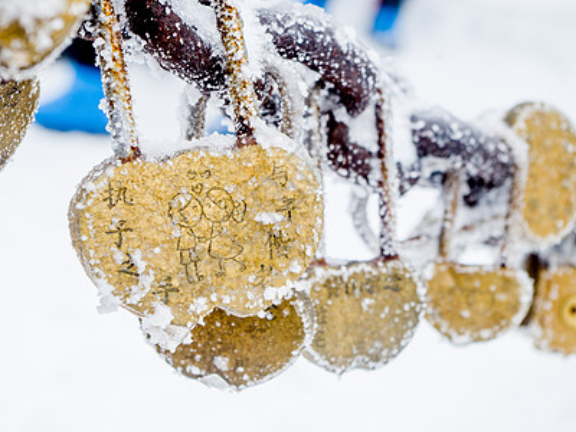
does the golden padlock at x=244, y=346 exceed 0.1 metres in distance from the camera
Yes.
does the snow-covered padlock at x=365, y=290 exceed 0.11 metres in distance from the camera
Yes.
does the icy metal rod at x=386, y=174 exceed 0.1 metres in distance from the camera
Yes.
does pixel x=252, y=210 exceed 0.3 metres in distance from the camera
No.
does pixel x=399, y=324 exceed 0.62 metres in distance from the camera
No.
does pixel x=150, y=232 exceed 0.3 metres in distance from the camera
No.
